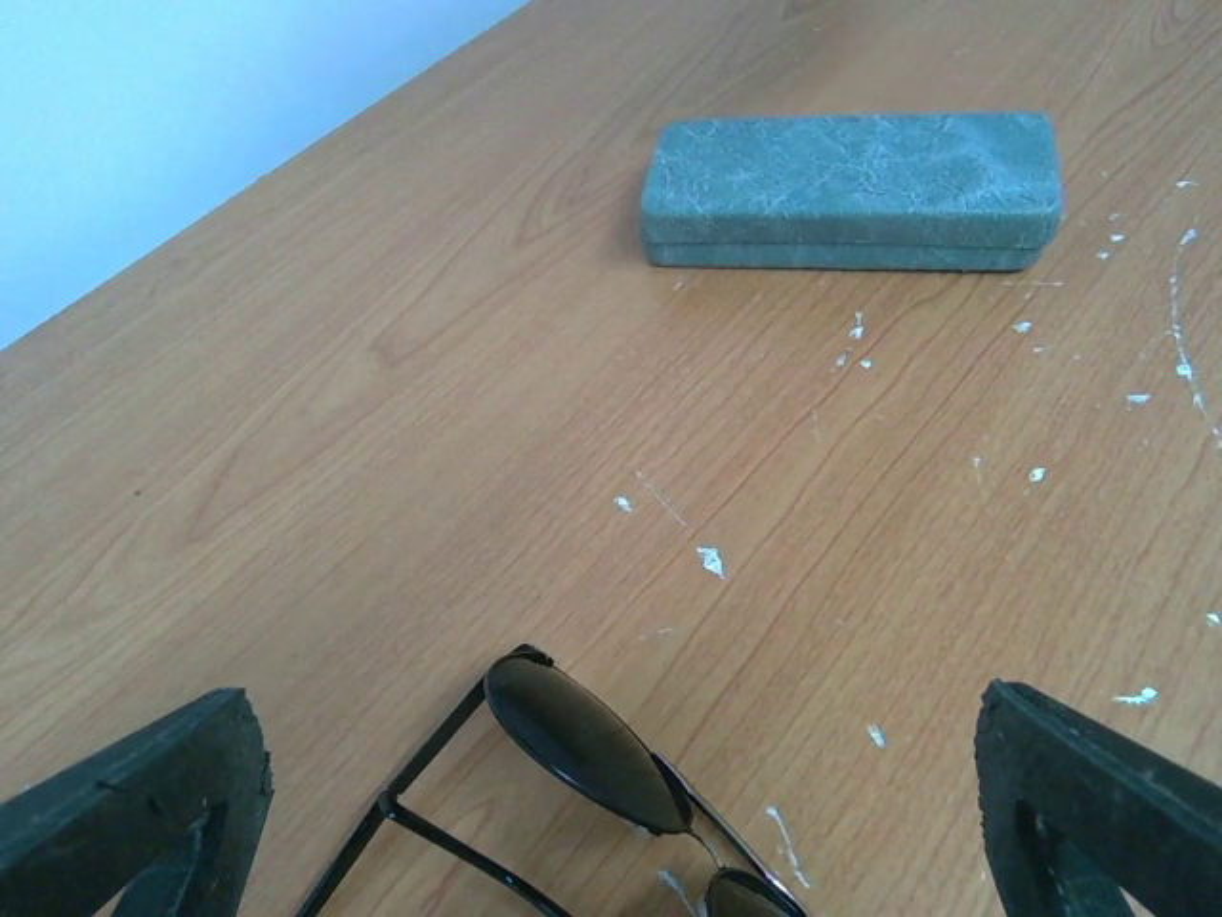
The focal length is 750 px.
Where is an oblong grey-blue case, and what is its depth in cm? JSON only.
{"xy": [850, 191], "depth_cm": 29.0}
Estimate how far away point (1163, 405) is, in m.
0.247
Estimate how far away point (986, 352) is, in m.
0.274
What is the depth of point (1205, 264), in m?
0.280
